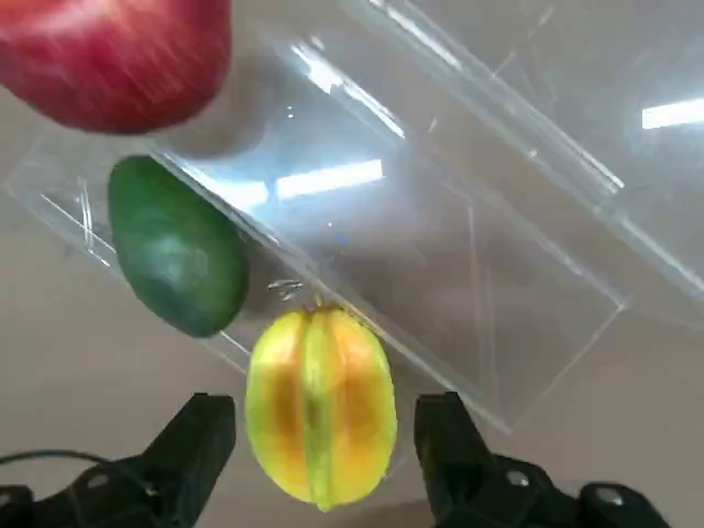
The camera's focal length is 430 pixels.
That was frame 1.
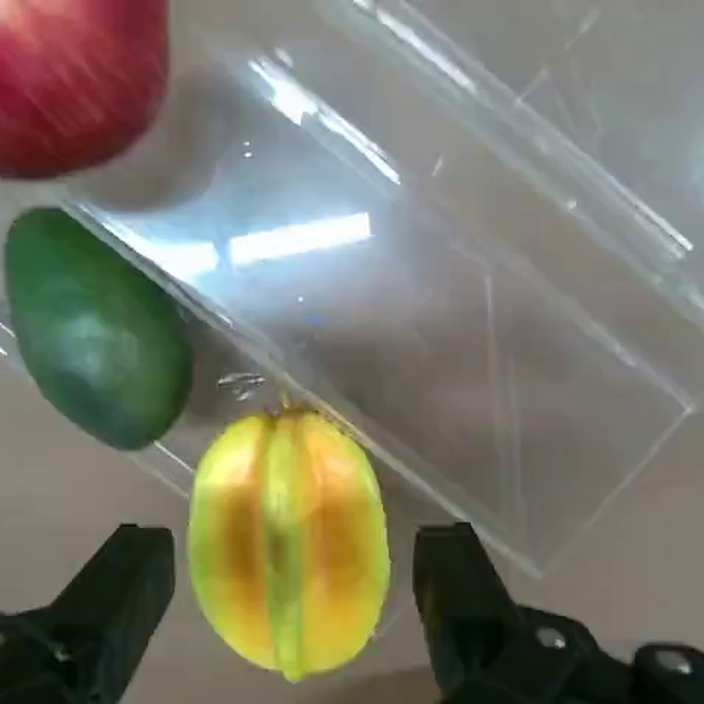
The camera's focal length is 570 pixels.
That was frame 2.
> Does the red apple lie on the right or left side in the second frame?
left
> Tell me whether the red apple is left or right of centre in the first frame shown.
left
